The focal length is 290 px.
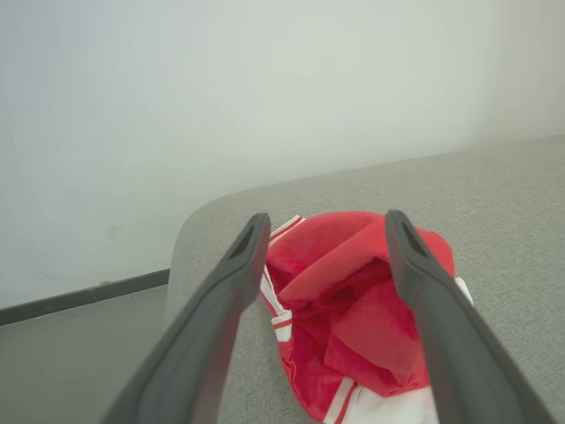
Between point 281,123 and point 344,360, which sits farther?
point 281,123

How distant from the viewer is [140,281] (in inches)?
30.94

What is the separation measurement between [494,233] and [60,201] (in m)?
0.765

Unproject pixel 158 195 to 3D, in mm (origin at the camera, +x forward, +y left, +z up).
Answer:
(678, 273, 36)

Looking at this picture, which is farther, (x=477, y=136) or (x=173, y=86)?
(x=477, y=136)

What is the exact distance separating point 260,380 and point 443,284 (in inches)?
7.48

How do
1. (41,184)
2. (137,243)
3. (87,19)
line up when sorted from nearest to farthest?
(87,19) < (41,184) < (137,243)

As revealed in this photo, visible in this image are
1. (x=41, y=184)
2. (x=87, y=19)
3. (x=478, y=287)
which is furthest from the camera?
(x=41, y=184)

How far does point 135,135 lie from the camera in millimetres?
596

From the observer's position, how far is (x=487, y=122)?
2.543 ft

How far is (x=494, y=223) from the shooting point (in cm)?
32.7

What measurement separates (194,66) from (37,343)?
70.8 centimetres

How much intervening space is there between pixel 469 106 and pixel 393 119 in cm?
23.0

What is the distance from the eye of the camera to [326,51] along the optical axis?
58.1 cm

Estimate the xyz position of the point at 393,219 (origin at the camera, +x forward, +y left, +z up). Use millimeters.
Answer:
(99, -38, -3)

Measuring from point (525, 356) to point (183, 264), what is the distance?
346mm

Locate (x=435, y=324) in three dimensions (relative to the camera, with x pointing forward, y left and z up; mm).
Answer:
(67, -36, -27)

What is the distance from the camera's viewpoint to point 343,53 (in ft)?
1.931

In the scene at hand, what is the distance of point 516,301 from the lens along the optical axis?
24.3cm

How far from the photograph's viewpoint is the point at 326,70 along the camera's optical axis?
60.2 cm

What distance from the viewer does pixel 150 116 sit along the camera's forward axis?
0.583 metres

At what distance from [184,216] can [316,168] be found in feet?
1.108
